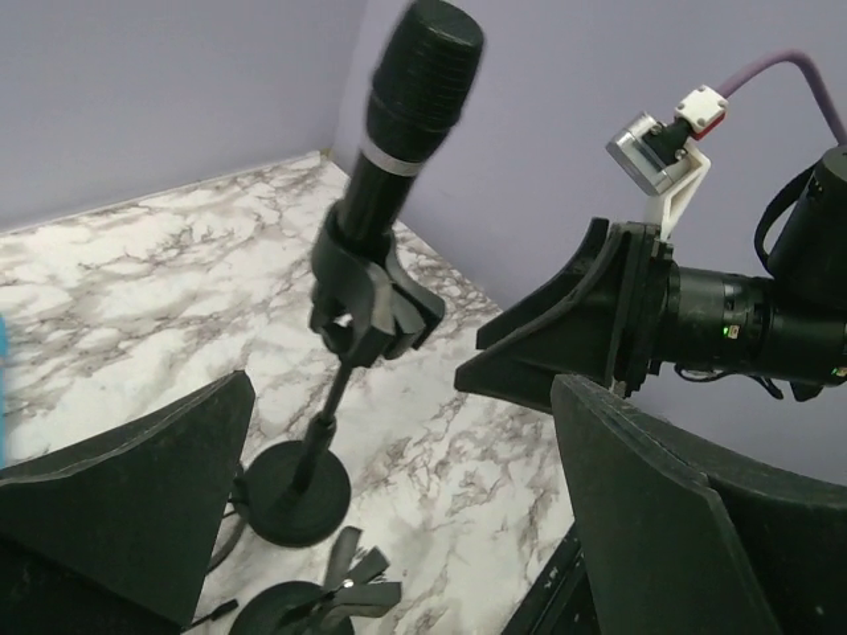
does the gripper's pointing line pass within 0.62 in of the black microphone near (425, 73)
No
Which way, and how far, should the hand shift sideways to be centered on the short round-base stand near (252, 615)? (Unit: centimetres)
14 cm left to line up with the short round-base stand near (252, 615).
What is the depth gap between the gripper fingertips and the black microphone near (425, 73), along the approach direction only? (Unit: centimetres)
Around 14 cm to go.
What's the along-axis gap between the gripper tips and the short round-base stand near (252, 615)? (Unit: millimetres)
About 9 mm, forward only.
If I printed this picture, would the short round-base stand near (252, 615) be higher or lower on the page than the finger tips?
The short round-base stand near (252, 615) is lower in the picture.
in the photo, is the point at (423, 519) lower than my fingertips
Yes.
